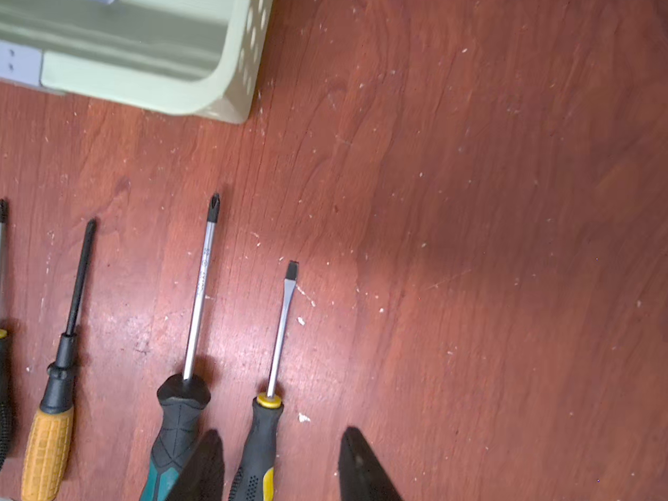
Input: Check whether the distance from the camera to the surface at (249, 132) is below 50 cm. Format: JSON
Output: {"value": true}
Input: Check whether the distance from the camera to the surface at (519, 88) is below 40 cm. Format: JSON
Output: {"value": true}
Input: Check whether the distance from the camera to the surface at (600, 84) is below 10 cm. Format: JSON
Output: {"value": false}
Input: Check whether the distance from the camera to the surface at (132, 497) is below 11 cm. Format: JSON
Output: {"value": false}
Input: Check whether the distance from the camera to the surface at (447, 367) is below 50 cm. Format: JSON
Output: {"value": true}
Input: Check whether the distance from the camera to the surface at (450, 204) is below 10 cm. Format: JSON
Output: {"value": false}
